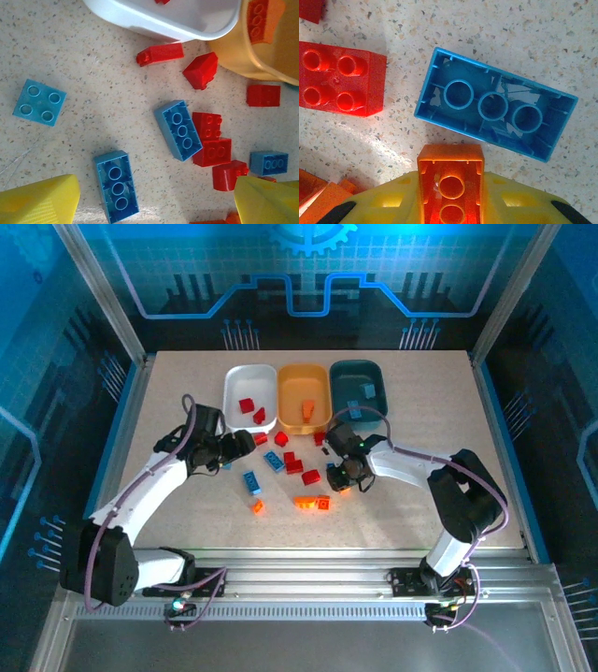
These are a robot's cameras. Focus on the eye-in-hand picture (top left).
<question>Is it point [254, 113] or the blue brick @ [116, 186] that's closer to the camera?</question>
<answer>the blue brick @ [116, 186]</answer>
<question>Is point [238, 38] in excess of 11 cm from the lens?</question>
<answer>yes</answer>
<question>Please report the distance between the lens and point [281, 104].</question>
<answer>about 33.2 cm</answer>
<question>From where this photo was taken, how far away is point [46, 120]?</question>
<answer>about 16.1 cm</answer>
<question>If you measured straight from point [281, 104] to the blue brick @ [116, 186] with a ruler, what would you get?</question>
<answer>about 30.8 cm</answer>
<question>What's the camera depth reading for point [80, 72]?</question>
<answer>about 19.2 cm</answer>
